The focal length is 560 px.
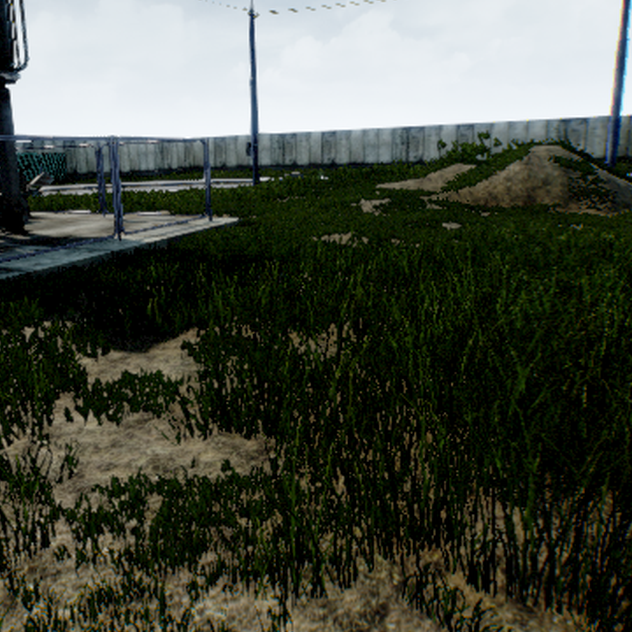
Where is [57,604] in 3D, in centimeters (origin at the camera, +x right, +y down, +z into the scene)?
(-116, 128, 247)

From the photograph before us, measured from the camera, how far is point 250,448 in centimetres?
383

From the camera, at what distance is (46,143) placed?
145 ft

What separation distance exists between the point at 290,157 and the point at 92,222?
37.2 metres

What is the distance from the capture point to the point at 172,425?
12.4 ft

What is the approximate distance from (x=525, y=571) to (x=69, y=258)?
8924 mm

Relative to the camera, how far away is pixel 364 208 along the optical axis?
49.9ft

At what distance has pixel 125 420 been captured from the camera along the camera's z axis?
4132mm

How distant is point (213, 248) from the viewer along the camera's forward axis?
1013 centimetres

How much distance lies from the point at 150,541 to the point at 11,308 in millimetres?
4792

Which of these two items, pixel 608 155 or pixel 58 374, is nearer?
pixel 58 374

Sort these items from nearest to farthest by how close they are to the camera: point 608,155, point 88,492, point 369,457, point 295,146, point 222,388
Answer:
point 88,492 < point 369,457 < point 222,388 < point 608,155 < point 295,146

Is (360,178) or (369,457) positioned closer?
(369,457)

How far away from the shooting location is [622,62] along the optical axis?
1952 centimetres

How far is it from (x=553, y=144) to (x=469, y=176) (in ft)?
11.0

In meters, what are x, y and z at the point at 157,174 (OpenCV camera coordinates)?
(-13.77, -12.21, 46.03)

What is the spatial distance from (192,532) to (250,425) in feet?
3.77

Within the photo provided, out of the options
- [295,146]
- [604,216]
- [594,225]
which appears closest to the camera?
[594,225]

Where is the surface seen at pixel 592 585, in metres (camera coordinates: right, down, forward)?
(1.08, 1.07, 2.59)

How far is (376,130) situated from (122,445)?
4656 centimetres

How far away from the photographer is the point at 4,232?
12.7 metres

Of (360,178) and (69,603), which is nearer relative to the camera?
(69,603)

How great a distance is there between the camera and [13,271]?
8.49m
